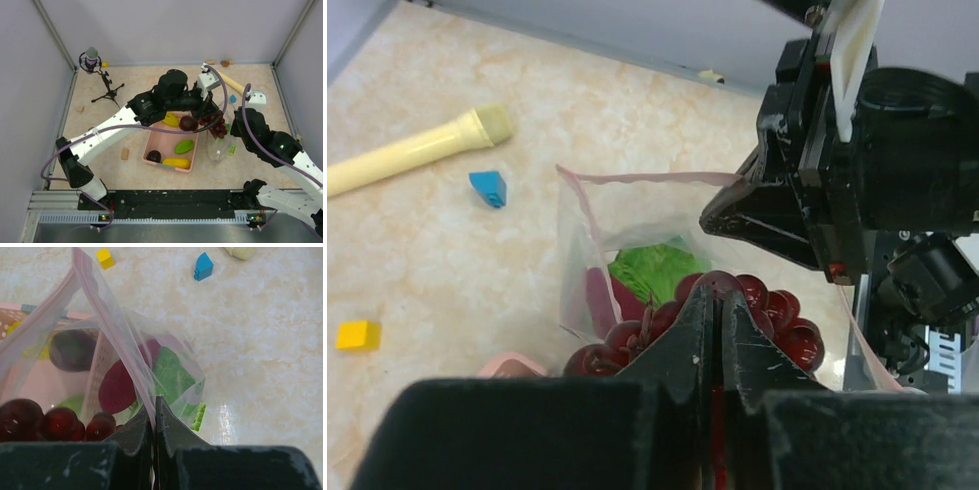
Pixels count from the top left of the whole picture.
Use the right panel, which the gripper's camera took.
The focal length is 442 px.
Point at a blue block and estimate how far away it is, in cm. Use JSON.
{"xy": [489, 187], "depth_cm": 49.0}
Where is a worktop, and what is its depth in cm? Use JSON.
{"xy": [431, 255], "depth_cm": 48.3}
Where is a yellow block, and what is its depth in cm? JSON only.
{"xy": [357, 335], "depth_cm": 41.9}
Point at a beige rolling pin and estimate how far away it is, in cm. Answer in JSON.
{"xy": [389, 153], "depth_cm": 49.2}
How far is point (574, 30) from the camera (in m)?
0.676
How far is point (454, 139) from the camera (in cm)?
50.9
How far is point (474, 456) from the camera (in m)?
0.031
